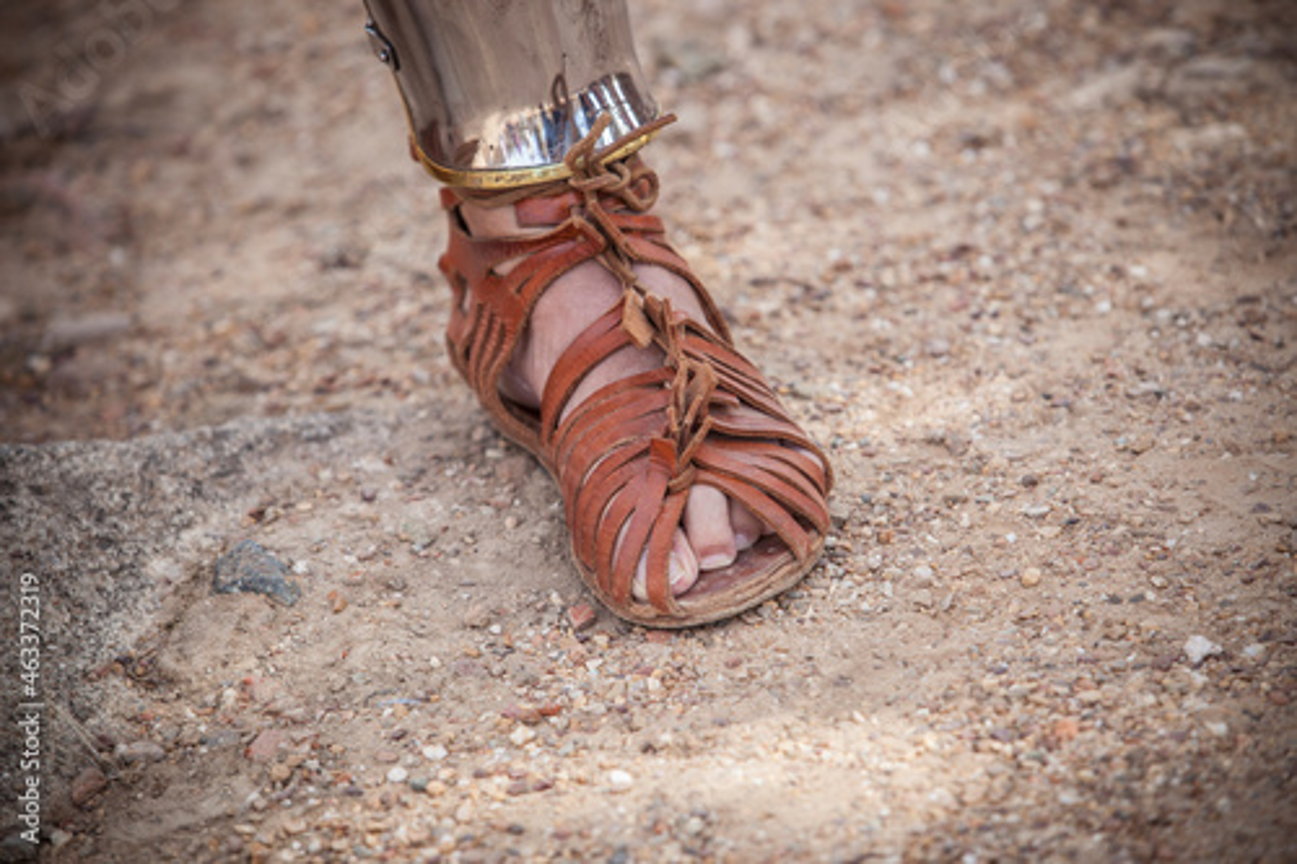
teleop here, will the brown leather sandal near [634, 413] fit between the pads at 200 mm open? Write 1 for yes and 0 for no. 1
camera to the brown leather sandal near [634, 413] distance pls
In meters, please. About 0.659 m.
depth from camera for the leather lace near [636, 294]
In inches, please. It's 26.6 in away.
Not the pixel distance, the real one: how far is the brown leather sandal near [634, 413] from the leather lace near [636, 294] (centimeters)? Approximately 5.3 cm.
